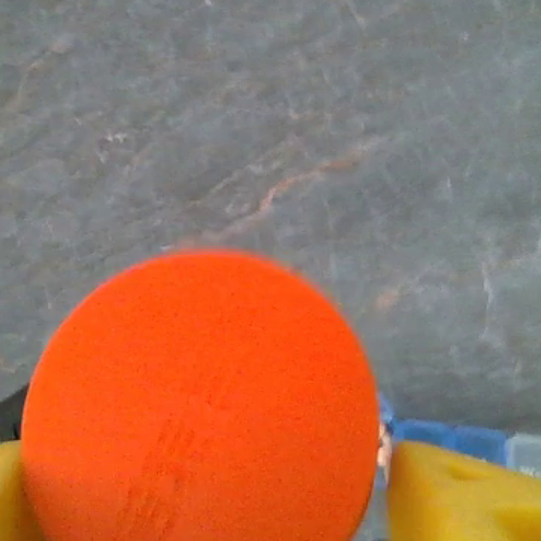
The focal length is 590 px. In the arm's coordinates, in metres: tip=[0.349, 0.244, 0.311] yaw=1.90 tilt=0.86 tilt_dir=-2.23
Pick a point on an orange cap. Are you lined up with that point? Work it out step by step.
Orange cap: at (199, 446)
Spot straight below the gripper: (219, 471)
Gap right in the picture ≈ 0.008 m, ignoring height (the point only appears left of the landing spot because of the viewpoint)
Gap up in the picture ≈ 0.005 m
Picture right, in the arm's axes = (cos(yaw), sin(yaw)) = (cos(1.90), sin(1.90)) = (-0.323, 0.946)
Picture up, in the arm's axes = (-sin(yaw), cos(yaw)) = (-0.946, -0.323)
Move = gap right × picture right + gap up × picture up = 0.008 × (-0.323, 0.946) + 0.005 × (-0.946, -0.323) = (-0.007, 0.006) m
Goal = tip + move = (0.349, 0.244) + (-0.007, 0.006) = (0.342, 0.250) m
Distance to move = √((-0.007)² + 0.006²) = 0.009 m
Lined up (within 0.02 m)? 0.009 < 0.02, so yes
